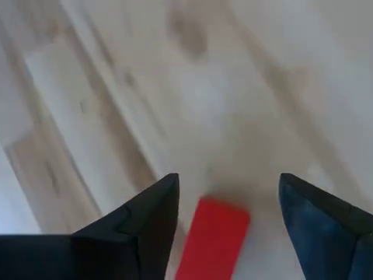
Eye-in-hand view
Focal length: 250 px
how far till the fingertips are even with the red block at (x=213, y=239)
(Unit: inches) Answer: 0.9in
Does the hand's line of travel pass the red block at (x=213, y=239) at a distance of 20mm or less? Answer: no
